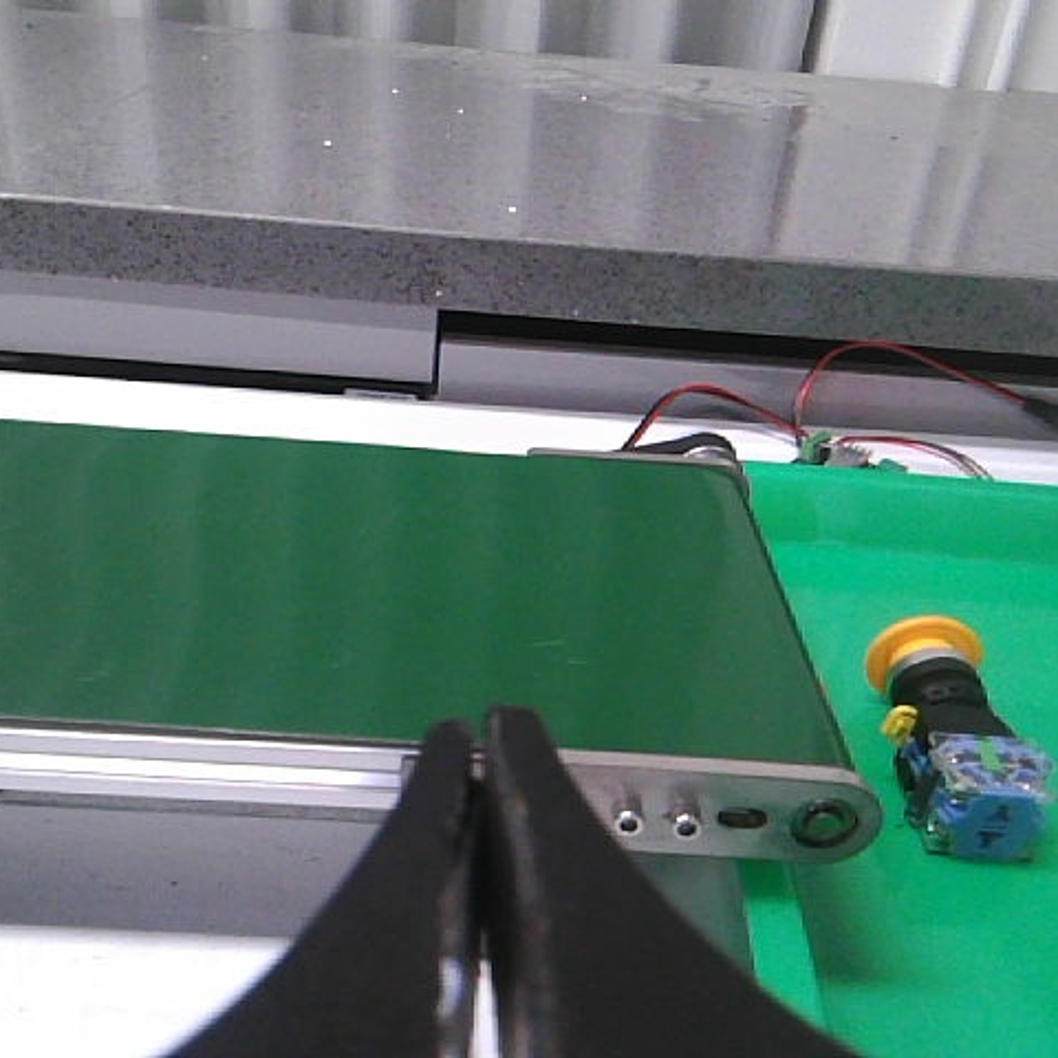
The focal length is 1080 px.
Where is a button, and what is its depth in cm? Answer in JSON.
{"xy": [953, 735], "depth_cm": 32.0}
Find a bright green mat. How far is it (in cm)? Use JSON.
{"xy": [1056, 929], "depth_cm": 29.7}
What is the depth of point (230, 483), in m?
0.347
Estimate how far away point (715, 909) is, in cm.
27.7
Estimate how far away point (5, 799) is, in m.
0.264
